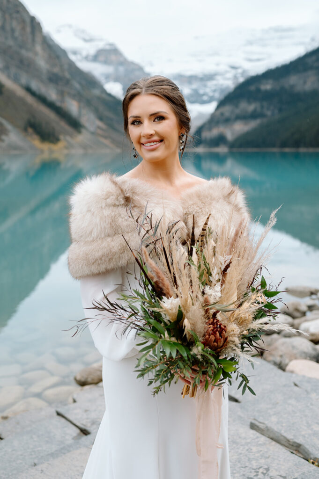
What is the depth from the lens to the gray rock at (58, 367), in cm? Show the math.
Edges: (45, 364), (68, 372)
Actual size across the view ≈ 34.0 cm
Apparent size = √((68 − 45)² + (372 − 364)²) = 24 px
Focal length ≈ 430 px
Depth = focal length × actual size ÷ apparent size = 430 × 34.0 ÷ 24 = 609.2 cm
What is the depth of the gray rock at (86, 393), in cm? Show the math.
Edges: (72, 397), (103, 392)
Actual size across the view ≈ 30.7 cm
Apparent size = √((103 − 72)² + (397 − 392)²) = 31 px
Depth = focal length × actual size ÷ apparent size = 430 × 30.7 ÷ 31 = 425.8 cm
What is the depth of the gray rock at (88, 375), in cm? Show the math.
Edges: (74, 377), (102, 377)
Actual size across the view ≈ 34.3 cm
Apparent size = 102 − 74 = 28 px
Depth = focal length × actual size ÷ apparent size = 430 × 34.3 ÷ 28 = 526.7 cm
